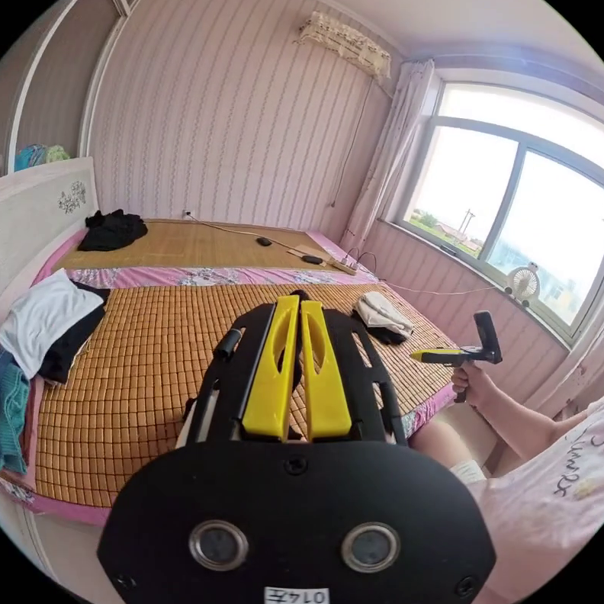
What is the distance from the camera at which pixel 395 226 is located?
2.282m

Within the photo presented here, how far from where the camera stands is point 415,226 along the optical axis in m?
2.253

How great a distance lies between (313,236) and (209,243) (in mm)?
1256

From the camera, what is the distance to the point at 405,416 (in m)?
0.725

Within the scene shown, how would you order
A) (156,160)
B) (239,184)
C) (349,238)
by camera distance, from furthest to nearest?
(349,238), (239,184), (156,160)

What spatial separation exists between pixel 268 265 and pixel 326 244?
976 mm

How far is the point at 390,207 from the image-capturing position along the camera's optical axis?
238.8cm

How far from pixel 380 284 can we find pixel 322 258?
1.844ft

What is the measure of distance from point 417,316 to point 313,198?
66.75 inches

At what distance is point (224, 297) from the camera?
105.6 cm

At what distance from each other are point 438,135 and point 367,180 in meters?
1.175

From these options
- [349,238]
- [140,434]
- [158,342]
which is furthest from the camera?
[349,238]

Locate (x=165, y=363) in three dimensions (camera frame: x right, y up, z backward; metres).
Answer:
(-0.473, -0.215, -0.645)

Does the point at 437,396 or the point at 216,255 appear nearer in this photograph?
the point at 437,396

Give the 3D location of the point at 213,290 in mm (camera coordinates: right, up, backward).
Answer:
(-469, 60, -1078)

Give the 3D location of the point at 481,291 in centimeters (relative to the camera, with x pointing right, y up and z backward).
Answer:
(161.1, 8.1, -152.3)

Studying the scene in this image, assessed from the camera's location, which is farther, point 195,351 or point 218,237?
point 218,237

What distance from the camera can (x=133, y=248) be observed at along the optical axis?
3.960 feet

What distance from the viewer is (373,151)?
219.7cm

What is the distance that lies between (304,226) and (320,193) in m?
0.432

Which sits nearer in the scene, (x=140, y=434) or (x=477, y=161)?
(x=140, y=434)

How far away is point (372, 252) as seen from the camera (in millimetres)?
2615

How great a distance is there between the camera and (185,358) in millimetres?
693
